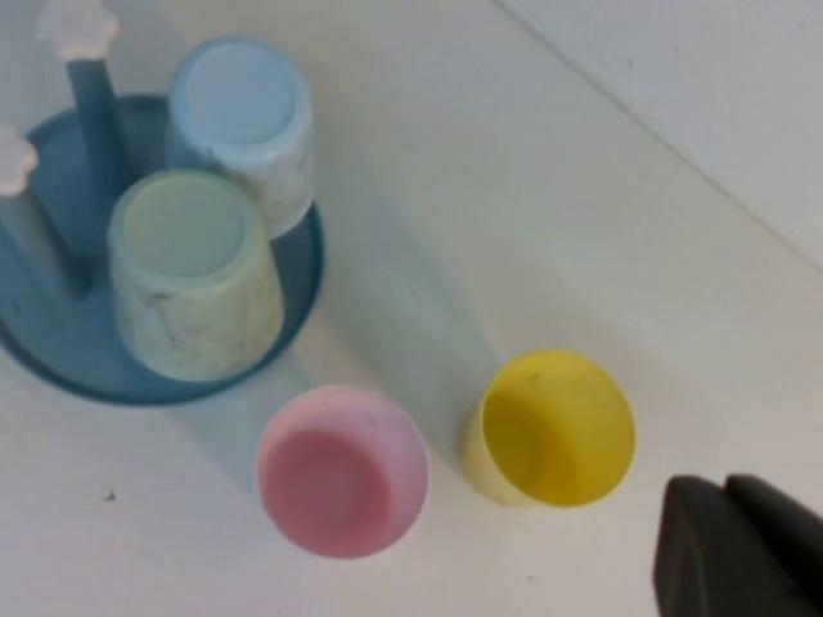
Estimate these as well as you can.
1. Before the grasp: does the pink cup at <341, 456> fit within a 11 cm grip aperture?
yes
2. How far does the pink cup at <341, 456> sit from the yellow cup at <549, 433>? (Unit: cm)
roughly 12 cm
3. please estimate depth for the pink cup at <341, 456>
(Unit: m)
roughly 0.41 m
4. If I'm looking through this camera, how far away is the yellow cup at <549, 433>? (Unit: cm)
roughly 45 cm
